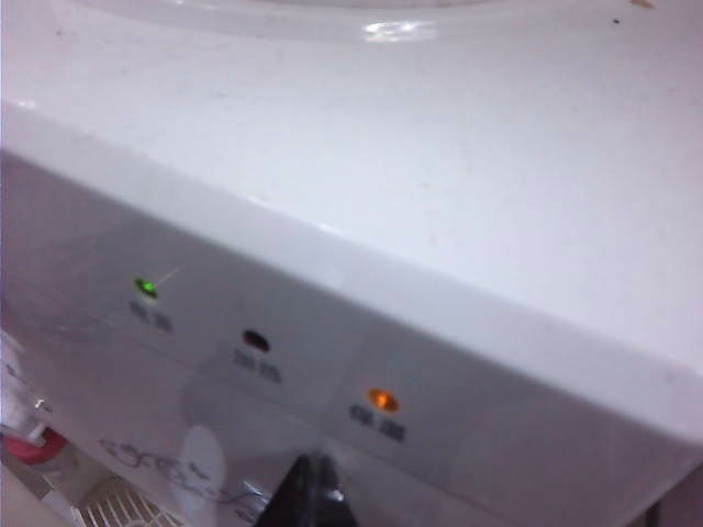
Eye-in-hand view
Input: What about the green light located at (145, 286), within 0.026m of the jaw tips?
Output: No.
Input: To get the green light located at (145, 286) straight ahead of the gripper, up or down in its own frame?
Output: Up.
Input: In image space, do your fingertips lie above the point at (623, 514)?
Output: Yes.
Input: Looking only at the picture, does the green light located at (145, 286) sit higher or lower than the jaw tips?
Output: Higher.
